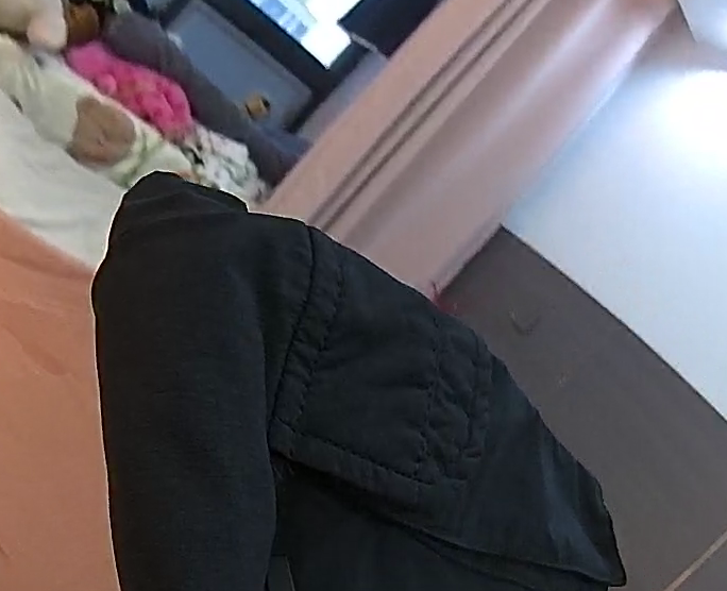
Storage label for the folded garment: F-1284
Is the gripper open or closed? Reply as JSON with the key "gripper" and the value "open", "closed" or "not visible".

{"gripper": "not visible"}

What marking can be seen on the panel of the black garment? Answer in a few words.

Lines of stitching

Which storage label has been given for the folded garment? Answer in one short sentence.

The storage label is F-1284.

Could you estimate how far the quilted stitched panel at (395, 401) is from the camera?

about 0.5 ft

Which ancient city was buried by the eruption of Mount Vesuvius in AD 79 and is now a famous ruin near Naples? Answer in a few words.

Pompeii

Relative to the camera, is the pink cushion at (127, 87) nearer than the point at (9, 486)? Write 1 for yes and 0 for no.

0

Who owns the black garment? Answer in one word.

Unknown

